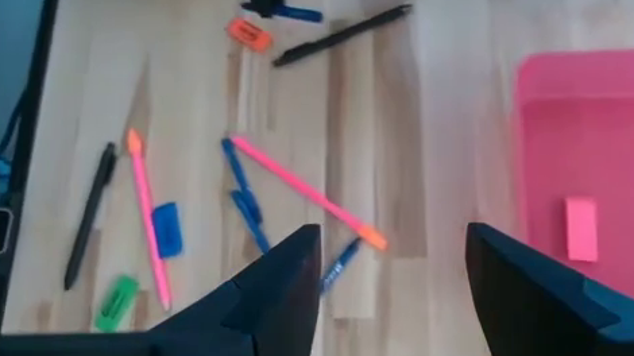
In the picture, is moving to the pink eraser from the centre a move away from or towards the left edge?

Away from.

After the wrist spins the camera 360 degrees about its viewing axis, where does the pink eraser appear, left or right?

Right.

